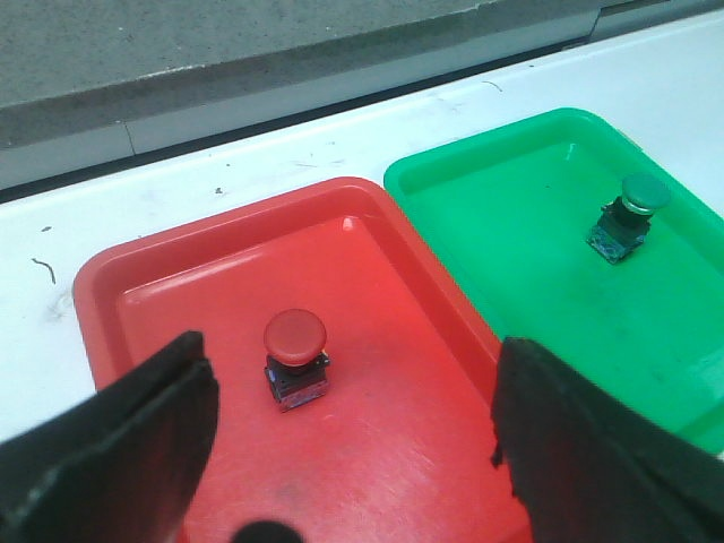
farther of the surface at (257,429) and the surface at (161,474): the surface at (257,429)
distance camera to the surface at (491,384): 0.392 m
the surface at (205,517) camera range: 0.341 m
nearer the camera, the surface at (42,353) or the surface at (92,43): the surface at (42,353)
